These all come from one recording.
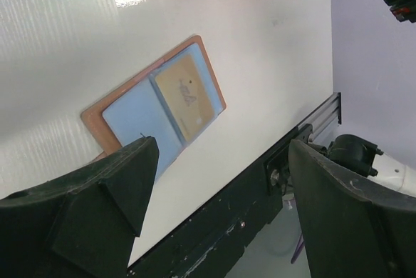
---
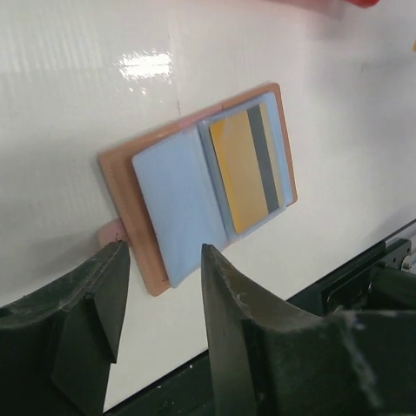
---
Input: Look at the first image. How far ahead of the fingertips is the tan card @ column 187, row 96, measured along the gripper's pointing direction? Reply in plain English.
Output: 5.2 inches in the pointing direction.
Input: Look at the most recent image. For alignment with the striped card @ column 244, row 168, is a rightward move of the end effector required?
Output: yes
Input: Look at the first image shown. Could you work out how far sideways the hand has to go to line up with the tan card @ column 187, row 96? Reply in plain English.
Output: About 1.9 inches to the left.
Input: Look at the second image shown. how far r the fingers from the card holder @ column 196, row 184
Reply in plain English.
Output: roughly 3.6 inches
